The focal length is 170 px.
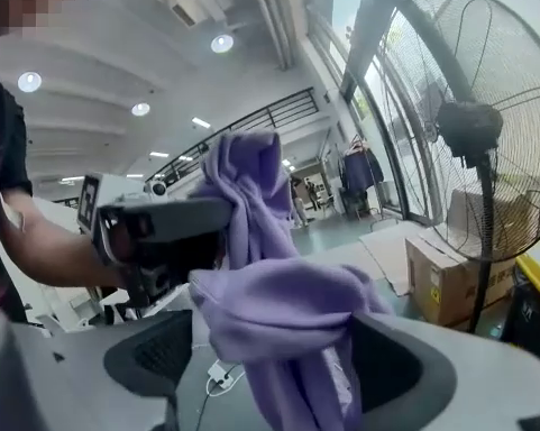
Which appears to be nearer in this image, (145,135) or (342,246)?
(342,246)

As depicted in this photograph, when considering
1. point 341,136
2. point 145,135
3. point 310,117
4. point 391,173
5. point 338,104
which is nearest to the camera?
point 391,173

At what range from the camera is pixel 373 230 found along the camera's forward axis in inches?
95.50

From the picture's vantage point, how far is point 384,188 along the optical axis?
10.081 ft

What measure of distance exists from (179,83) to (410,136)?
226.78 inches

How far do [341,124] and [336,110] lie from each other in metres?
0.308

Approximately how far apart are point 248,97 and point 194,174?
113.83 inches

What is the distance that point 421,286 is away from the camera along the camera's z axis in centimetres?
77.5

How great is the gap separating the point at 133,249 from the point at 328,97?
4233mm

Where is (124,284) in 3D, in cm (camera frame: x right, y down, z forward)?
(-15.4, 7.0, 13.6)

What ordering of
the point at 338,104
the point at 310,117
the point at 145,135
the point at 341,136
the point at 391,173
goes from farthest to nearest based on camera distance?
the point at 145,135 → the point at 310,117 → the point at 341,136 → the point at 338,104 → the point at 391,173

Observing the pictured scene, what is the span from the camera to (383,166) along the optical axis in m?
2.671

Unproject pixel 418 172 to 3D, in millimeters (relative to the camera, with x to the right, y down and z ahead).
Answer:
(1773, -553, 1636)

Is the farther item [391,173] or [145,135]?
[145,135]

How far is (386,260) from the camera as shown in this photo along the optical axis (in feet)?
4.947

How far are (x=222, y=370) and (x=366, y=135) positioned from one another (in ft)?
13.150

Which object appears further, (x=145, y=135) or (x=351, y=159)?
(x=145, y=135)

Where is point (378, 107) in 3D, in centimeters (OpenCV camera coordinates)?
(158.3, -161.9, 202.8)

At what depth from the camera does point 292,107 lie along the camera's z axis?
14.178 feet

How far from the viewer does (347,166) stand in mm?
2789

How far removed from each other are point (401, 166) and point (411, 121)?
79.4 cm

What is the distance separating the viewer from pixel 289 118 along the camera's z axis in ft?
14.257

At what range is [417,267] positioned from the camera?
0.820m
